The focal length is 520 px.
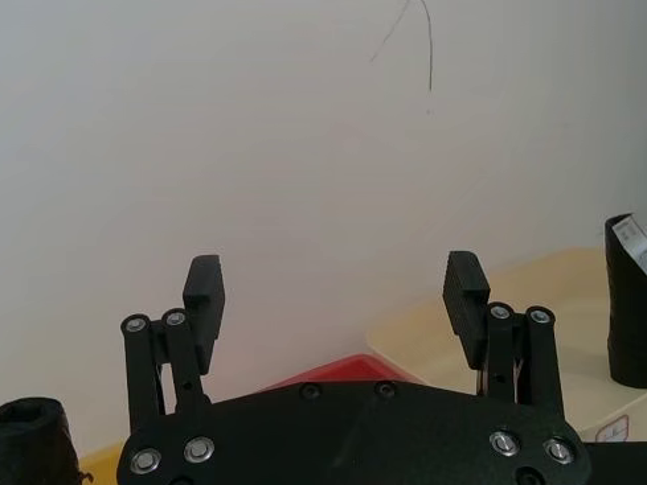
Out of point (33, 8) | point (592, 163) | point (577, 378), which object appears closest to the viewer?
point (33, 8)

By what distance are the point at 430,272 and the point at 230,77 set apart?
32.5cm

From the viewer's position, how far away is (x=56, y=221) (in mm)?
430

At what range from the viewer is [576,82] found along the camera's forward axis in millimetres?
687

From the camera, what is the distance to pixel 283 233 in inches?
20.76

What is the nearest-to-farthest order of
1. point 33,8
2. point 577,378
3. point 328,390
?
point 328,390
point 33,8
point 577,378

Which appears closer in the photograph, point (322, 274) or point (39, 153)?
point (39, 153)

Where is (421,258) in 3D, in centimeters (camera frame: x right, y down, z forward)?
(11.5, 1.8, 61.6)

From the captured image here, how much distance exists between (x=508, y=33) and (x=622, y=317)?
0.352 meters

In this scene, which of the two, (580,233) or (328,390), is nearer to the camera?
(328,390)

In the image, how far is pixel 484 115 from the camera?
2.029 ft

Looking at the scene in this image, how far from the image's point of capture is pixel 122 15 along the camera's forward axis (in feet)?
1.345

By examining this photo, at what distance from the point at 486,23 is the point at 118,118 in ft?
1.392

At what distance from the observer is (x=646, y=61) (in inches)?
29.66

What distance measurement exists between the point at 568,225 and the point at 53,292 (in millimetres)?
651

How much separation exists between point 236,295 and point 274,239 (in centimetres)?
6.7

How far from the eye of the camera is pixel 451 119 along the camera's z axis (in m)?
0.596

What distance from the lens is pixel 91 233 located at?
44.6cm

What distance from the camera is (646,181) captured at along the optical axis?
2.632ft

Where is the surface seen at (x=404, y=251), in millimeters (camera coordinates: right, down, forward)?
(93, 10, 603)

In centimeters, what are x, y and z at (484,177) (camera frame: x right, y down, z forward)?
(19.8, -8.0, 63.9)

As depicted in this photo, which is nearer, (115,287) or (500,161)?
(115,287)

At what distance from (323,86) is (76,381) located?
14.04 inches
